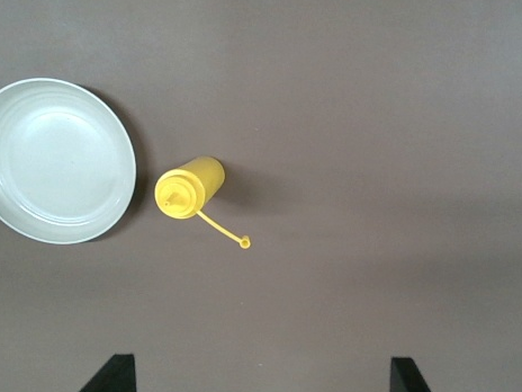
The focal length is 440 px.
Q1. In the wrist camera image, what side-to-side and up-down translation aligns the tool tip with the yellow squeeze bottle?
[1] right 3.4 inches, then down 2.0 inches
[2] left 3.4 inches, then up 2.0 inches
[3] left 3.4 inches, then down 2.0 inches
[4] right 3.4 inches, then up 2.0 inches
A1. [2]

